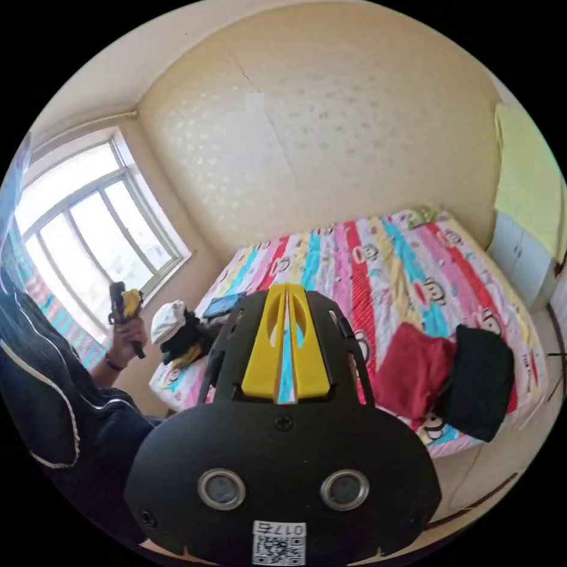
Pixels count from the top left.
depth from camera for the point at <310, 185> 141 centimetres.
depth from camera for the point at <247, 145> 128 centimetres.
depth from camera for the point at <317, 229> 168 centimetres.
